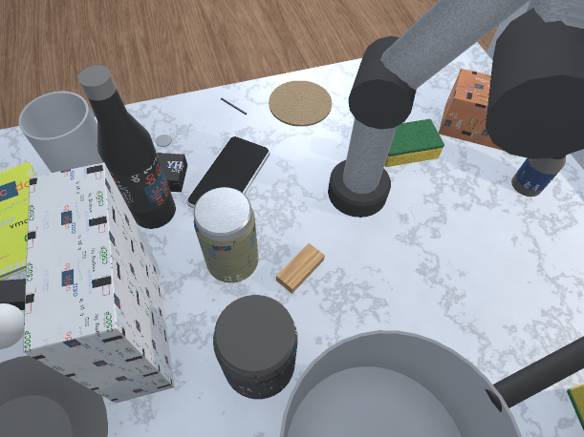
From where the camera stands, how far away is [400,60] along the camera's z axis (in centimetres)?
41.6

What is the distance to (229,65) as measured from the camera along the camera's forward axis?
1.788m

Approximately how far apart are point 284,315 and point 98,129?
0.274 m

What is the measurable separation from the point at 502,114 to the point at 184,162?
1.521 feet

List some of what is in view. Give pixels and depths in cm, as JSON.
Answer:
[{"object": "phone", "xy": [231, 168], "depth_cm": 64.0}, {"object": "jar", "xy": [256, 345], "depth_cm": 39.6}, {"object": "sponge", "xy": [415, 143], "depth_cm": 64.4}]

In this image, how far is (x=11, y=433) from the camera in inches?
17.57

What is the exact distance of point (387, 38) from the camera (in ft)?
1.497

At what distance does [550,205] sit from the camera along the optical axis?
2.059 feet

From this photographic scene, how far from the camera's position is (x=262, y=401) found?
0.475m

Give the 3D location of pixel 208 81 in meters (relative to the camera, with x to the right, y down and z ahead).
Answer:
(-0.330, -0.541, 1.733)

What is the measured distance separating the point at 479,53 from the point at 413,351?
608mm

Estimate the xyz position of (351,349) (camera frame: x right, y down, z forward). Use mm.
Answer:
(58, 129, 428)

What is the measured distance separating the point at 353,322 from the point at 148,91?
146.9 cm

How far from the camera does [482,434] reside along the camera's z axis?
1.366 feet

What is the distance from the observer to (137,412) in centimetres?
46.5
